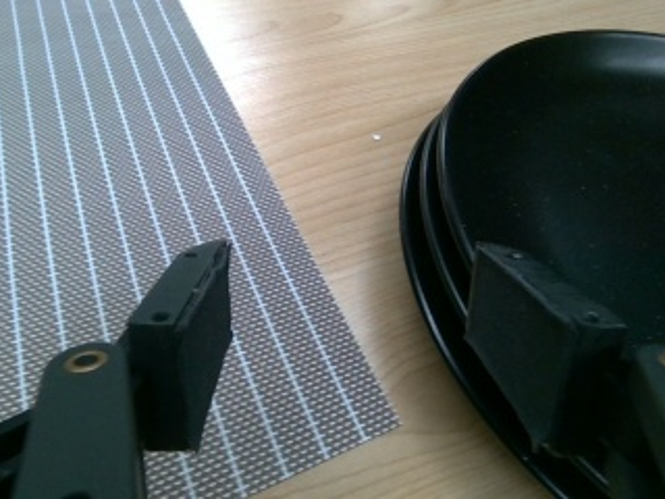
measured distance the surface at (618, 107) to the surface at (346, 285): 15.3 centimetres
range to the surface at (287, 198): 18.8 centimetres
the surface at (591, 308) or the surface at (223, 462) in front: The surface at (591, 308)
closer to camera (the surface at (618, 107) vs the surface at (346, 285)): The surface at (346, 285)
